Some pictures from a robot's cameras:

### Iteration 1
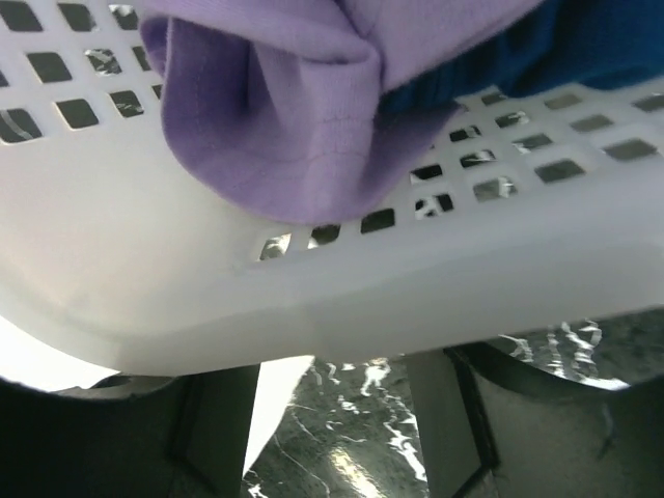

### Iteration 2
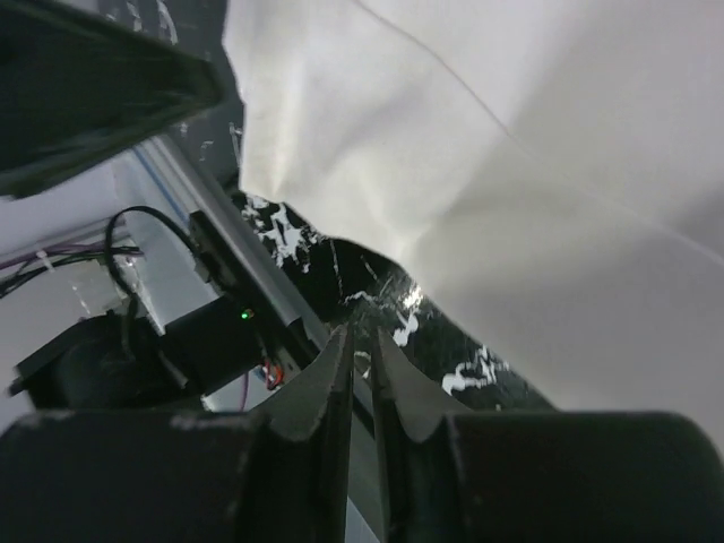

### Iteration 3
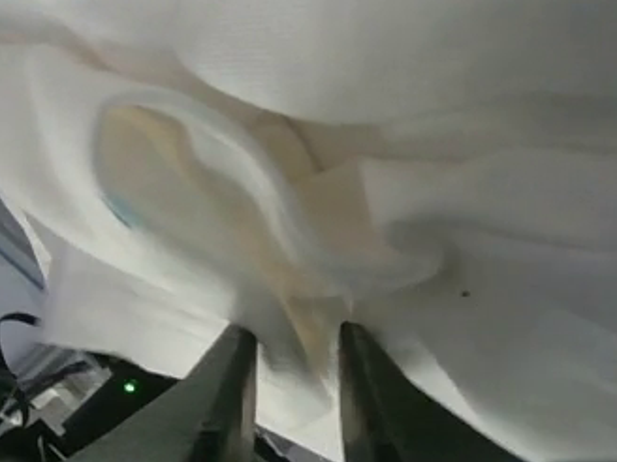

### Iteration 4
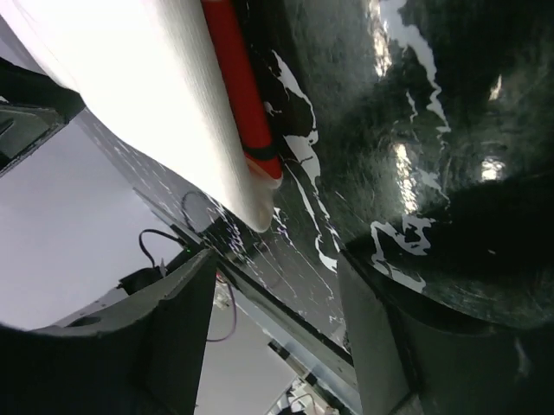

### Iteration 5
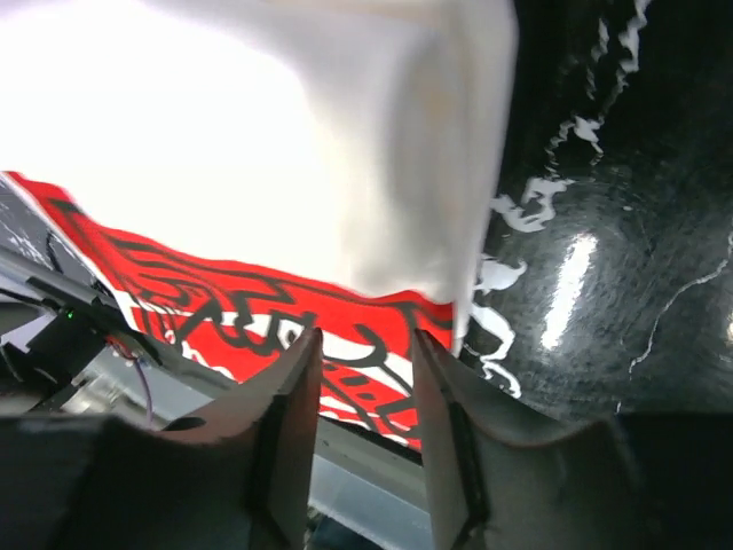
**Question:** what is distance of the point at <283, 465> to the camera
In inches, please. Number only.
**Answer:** 3

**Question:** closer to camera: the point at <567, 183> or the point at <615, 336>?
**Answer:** point at <567, 183>

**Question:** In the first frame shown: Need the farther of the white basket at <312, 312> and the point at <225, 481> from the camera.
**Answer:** point at <225, 481>

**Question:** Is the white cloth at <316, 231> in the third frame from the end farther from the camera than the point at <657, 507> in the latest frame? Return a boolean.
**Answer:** True

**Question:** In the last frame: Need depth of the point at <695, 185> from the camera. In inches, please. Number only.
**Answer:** 4

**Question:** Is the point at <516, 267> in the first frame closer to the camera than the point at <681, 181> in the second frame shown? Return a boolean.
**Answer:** True

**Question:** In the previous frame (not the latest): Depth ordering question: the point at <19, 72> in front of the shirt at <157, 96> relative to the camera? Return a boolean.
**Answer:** False

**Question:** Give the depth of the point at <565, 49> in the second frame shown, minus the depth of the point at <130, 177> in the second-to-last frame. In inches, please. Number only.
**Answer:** -22

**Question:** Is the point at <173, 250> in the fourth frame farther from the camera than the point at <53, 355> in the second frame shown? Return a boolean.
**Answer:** True

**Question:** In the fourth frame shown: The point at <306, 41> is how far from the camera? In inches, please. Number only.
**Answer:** 3

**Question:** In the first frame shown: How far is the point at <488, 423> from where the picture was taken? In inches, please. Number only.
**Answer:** 3

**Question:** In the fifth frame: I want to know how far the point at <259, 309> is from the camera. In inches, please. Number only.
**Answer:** 9

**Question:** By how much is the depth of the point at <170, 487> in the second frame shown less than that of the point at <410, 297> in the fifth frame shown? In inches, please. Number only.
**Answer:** 5

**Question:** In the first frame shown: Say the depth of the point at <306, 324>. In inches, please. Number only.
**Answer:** 3

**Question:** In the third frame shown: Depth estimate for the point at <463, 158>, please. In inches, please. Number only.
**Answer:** 4

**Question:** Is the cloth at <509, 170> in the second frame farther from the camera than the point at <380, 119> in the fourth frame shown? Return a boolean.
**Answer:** True

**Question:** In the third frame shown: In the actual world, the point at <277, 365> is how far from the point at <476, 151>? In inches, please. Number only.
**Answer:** 3

